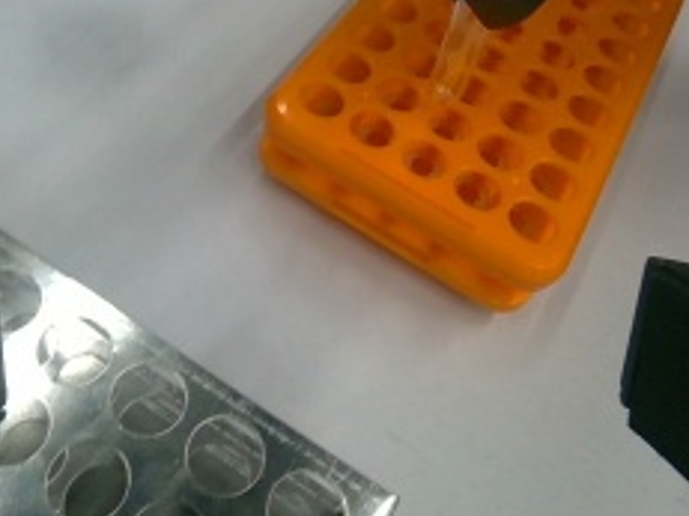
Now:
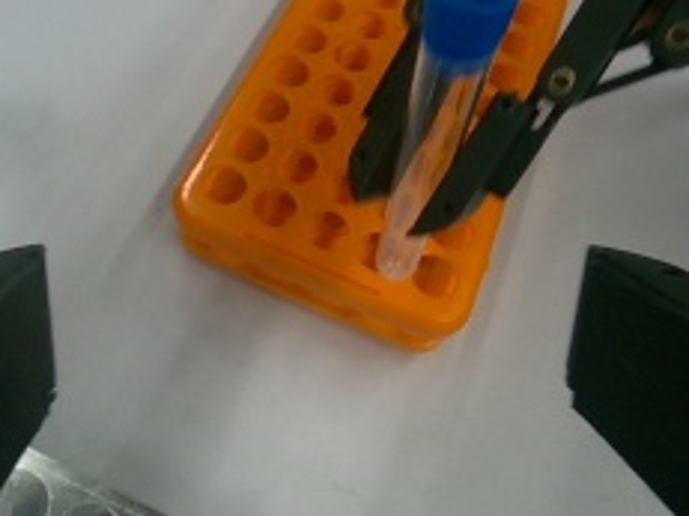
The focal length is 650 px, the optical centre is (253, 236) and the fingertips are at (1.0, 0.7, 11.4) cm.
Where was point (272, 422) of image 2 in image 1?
[333, 358]
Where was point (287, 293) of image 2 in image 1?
[367, 229]
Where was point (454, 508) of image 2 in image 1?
[518, 482]
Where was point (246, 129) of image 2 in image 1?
[349, 53]
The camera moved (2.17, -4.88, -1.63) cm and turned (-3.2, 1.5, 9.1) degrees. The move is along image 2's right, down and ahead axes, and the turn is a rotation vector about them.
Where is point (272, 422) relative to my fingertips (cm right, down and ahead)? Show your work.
Match in image 1: (333, 358)
Lens distortion: small
Without the rotation = (333, 358) rotated by (3.2, -1.5, -9.1) degrees = (330, 308)
Shift in y = 308 − 422 = -114 px
Pixels from centre = 308 − 236 = 72 px
Depth = (focal length × move down − pixels from centre × move ahead) ÷ shift = (650 × (-4.88) − 72 × (-1.63)) ÷ (-114) = (-3172 − (-117.36)) ÷ (-114) = -3054.64 ÷ (-114) = 26.8 cm
Right of the camera = (x − centre x) × depth ÷ focal length = (272 − 253) × 26.8 ÷ 650 = 0.8 cm
Down from the camera = (y − centre y) × depth ÷ focal length = (422 − 236) × 26.8 ÷ 650 = 7.7 cm
Offset = (right, down, depth) − fingertips = (0.8, 7.7, 26.8) − (1.0, 0.7, 11.4) = (-0.2, 7.0, 15.4) cm
Between the fingers? no
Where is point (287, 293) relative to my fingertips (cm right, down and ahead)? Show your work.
Match in image 1: (367, 229)
Lens distortion: small
Without the rotation = (367, 229) rotated by (3.2, -1.5, -9.1) degrees = (344, 176)
Shift in y = 176 − 293 = -117 px
Pixels from centre = 176 − 236 = -60 px
Depth = (focal length × move down − pixels from centre × move ahead) ÷ shift = (650 × (-4.88) − (-60) × (-1.63)) ÷ (-117) = (-3172 − 97.8) ÷ (-117) = -3269.8 ÷ (-117) = 27.9 cm
Right of the camera = (x − centre x) × depth ÷ focal length = (287 − 253) × 27.9 ÷ 650 = 1.5 cm
Down from the camera = (y − centre y) × depth ÷ focal length = (293 − 236) × 27.9 ÷ 650 = 2.4 cm
Offset = (right, down, depth) − fingertips = (1.5, 2.4, 27.9) − (1.0, 0.7, 11.4) = (0.5, 1.7, 16.5) cm
Between the fingers? no
